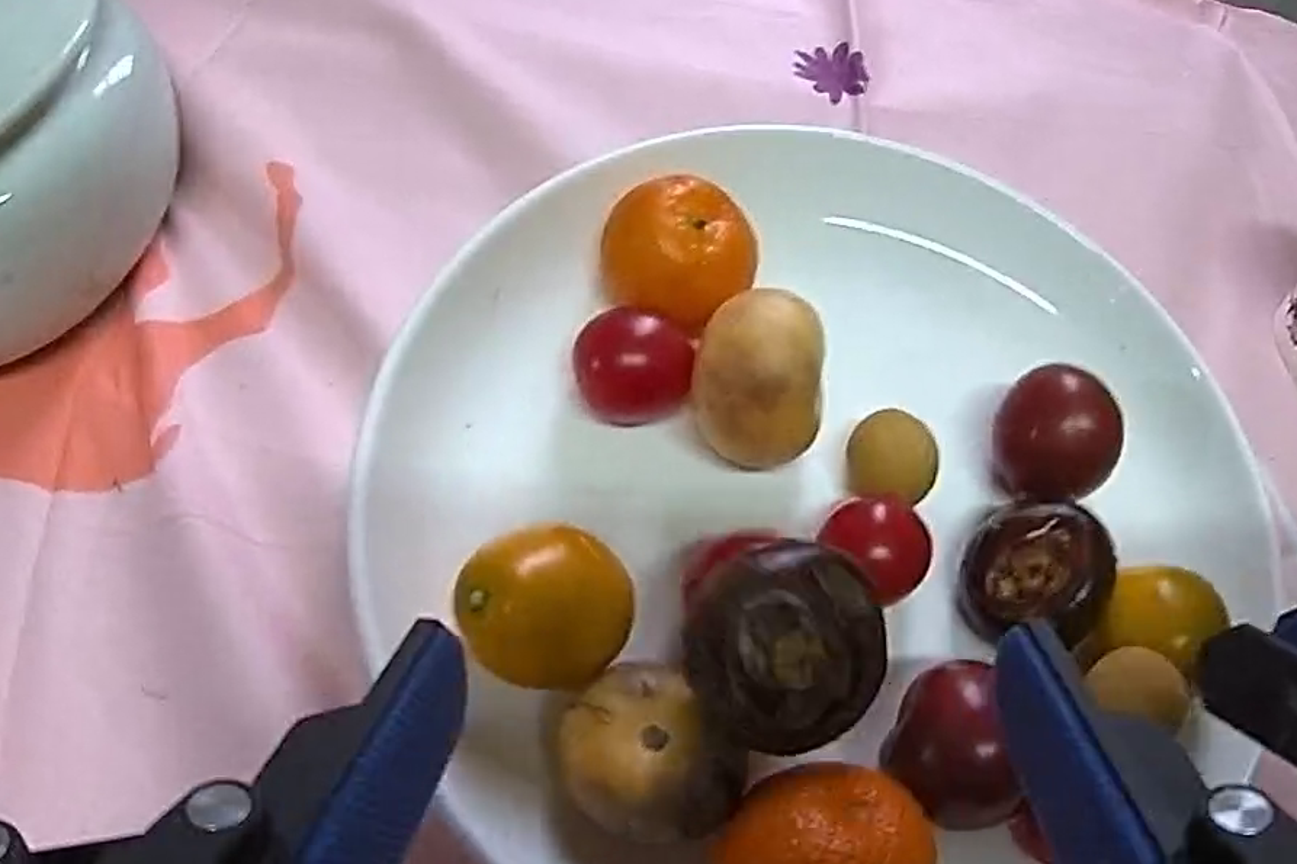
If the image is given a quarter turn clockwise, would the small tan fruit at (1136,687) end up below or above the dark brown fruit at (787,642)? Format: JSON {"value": "below"}
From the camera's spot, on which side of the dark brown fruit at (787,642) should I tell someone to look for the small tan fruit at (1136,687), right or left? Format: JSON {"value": "right"}
